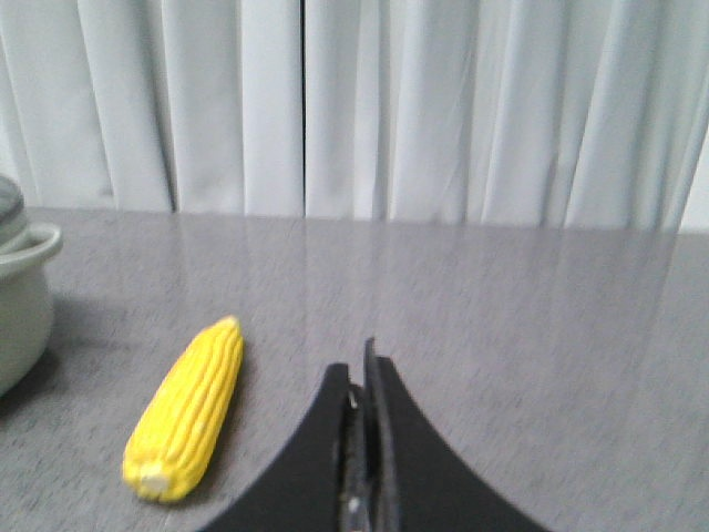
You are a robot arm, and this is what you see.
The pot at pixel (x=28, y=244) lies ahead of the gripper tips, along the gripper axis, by 28.6 cm.
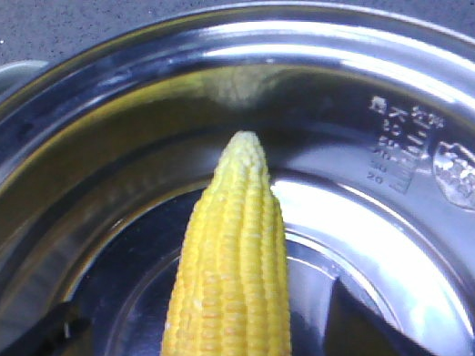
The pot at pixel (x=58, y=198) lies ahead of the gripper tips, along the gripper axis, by 8.5 cm.
